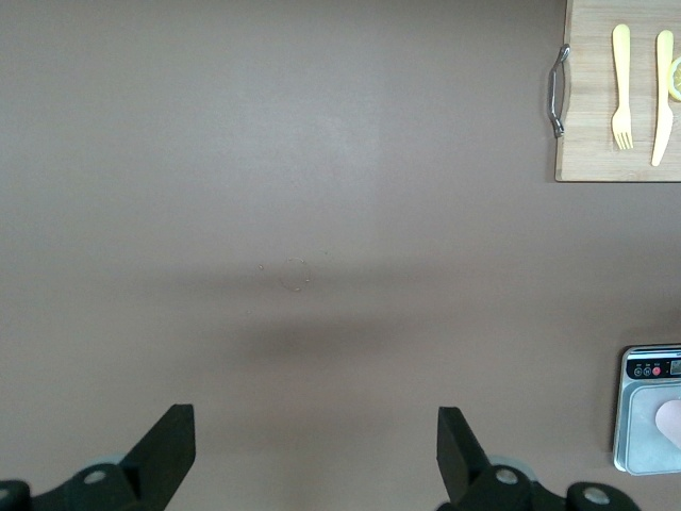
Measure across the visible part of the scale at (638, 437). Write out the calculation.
True span ≈ 20.1 cm
Opposite edges: (646, 346), (646, 475)
Span in the image = 475 - 346 = 129 px
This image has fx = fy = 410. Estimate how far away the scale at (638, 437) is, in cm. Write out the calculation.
Depth = focal length · true span / span in the image = 410 · 20.1 / 129 = 63.9 cm
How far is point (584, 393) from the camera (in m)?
0.634
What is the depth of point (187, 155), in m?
0.531
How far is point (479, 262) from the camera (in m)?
0.586
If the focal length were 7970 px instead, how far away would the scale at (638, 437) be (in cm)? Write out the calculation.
Depth = focal length · true span / span in the image = 7970 · 20.1 / 129 = 1241.8 cm
